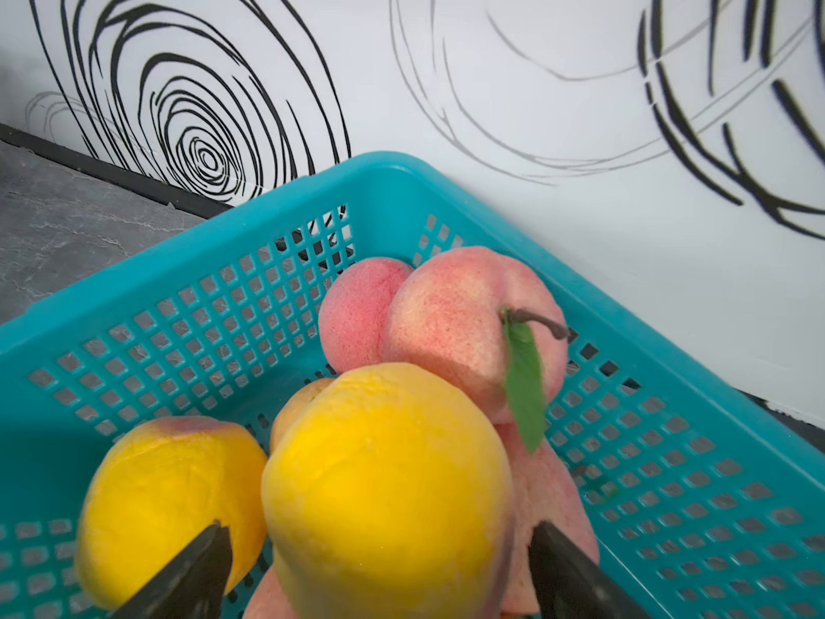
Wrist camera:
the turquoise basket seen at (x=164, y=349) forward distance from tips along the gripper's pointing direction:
8.2 centimeters
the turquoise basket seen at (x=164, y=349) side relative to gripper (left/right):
left
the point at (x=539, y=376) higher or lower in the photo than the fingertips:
higher
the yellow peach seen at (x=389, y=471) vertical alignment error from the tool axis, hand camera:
up: 1.7 centimeters
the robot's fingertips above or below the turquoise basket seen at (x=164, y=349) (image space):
below
